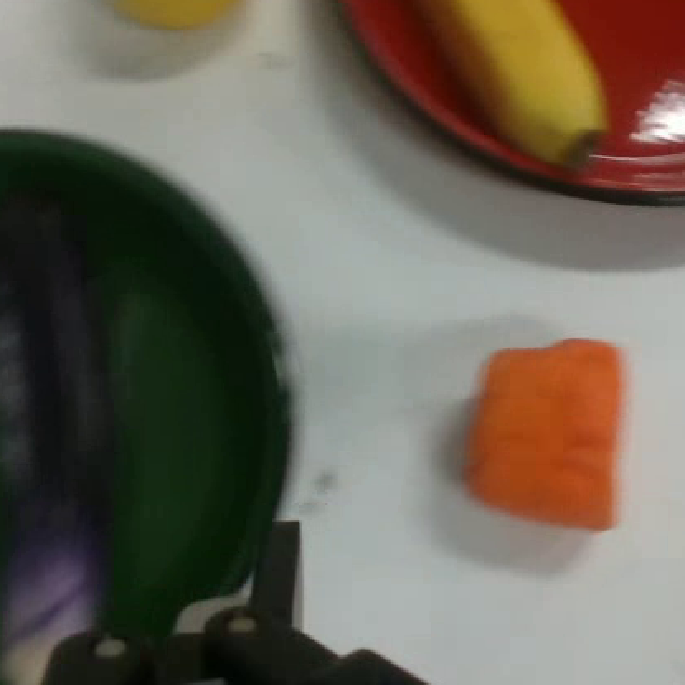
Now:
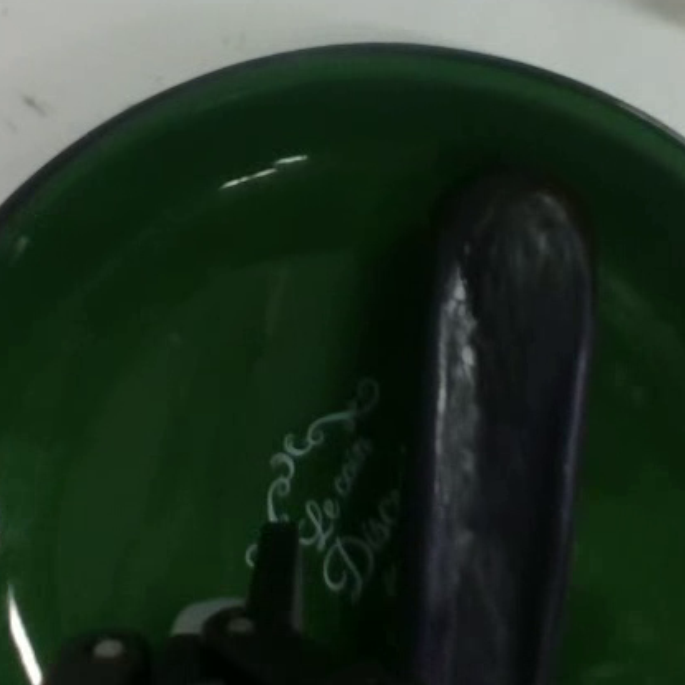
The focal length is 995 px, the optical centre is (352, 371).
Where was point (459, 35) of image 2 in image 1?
[12, 110]
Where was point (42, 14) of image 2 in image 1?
out of view
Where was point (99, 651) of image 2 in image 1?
on the gripper
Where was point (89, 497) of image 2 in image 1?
out of view
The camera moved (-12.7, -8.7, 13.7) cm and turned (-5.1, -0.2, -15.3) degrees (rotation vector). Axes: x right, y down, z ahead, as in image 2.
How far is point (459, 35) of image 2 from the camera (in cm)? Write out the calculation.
Match in image 1: (12, 110)
Lens distortion: small
Without the rotation = (12, 110) rotated by (5.1, 0.2, 15.3) degrees = (100, -70)
Shift in x = 100 - 459 = -359 px
Pixels from centre = 100 - 352 = -252 px
Depth = (focal length · move right - pixels from centre · move ahead) / shift = (995 · (-12.7) - (-252) · 13.7) / (-359) = (-12636.5 - (-3452.4)) / (-359) = -9184.1 / (-359) = 25.6 cm
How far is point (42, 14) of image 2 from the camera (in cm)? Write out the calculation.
Match in image 1: out of view, so can't triangulate
Depth by eye ≈ 26.5 cm
